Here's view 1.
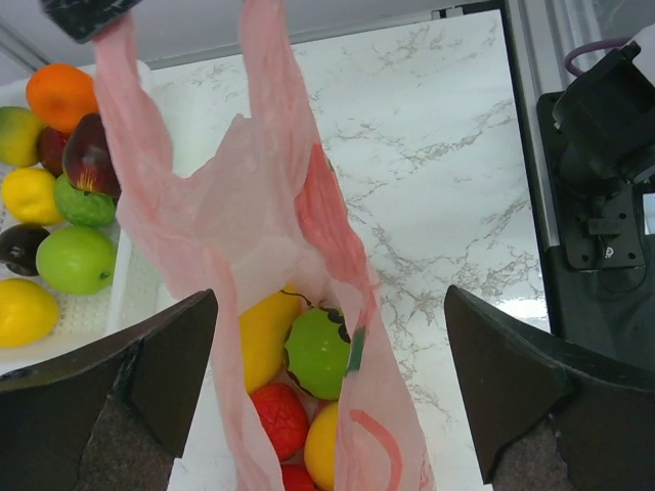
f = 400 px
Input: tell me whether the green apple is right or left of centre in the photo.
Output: left
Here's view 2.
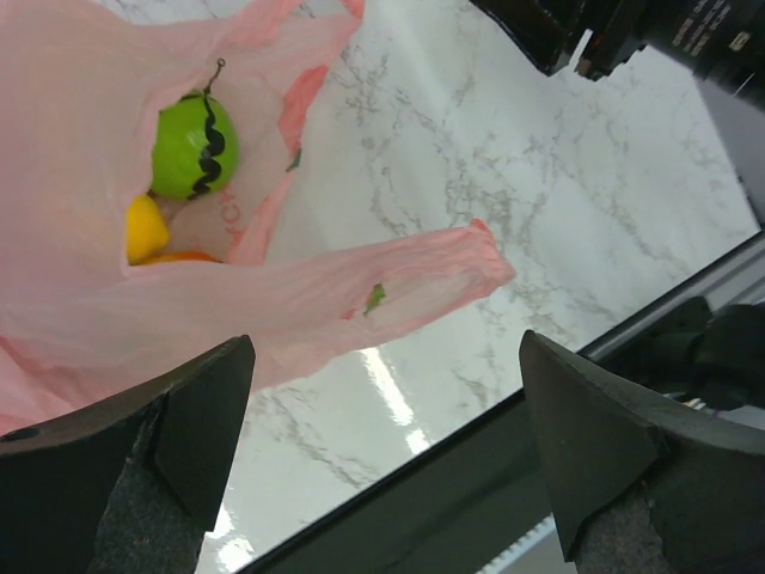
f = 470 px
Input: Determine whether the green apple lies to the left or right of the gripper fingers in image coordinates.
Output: left
